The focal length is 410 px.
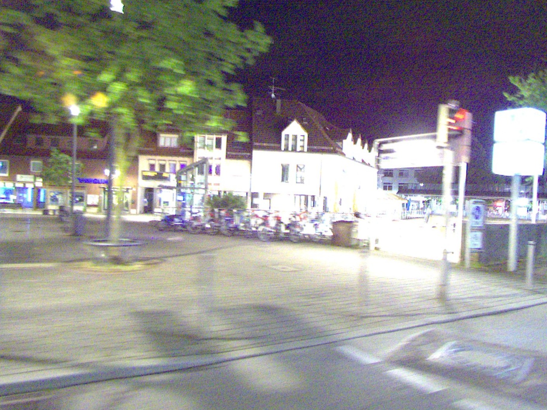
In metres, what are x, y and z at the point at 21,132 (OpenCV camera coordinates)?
(-27.92, -7.76, 44.40)

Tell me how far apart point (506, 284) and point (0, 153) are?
159 feet

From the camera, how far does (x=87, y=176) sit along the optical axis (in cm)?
4356

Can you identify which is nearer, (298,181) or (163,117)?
(163,117)

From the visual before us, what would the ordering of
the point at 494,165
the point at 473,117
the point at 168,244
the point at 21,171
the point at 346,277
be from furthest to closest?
the point at 21,171, the point at 168,244, the point at 494,165, the point at 346,277, the point at 473,117

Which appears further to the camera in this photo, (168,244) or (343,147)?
(343,147)

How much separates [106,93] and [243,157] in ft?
124

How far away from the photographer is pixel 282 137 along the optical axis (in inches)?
1763

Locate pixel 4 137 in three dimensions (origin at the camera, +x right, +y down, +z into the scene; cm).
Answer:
(-2927, -700, 4351)

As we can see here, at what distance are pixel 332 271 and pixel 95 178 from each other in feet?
133

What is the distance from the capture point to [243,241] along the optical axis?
14.1m

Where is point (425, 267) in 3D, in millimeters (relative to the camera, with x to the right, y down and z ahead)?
(3561, 1407, 9749)

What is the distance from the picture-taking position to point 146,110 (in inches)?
386

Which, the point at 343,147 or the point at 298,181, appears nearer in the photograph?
the point at 298,181

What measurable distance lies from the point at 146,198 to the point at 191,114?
4012cm

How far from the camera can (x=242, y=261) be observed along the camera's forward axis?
9515 millimetres

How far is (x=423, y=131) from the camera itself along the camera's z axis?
12.0 metres

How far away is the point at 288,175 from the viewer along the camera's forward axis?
45183 millimetres

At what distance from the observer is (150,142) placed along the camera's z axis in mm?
44639

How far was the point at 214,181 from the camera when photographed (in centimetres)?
4454

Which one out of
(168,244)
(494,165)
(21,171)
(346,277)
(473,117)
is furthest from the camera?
(21,171)

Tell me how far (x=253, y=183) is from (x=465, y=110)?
125 ft

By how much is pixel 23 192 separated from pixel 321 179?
32.7m
